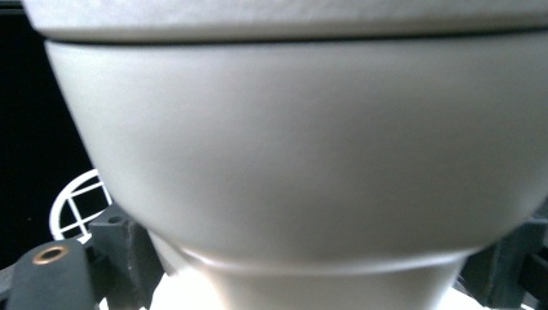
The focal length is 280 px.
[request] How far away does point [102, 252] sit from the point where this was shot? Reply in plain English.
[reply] Point [102, 252] sits about 0.075 metres away.
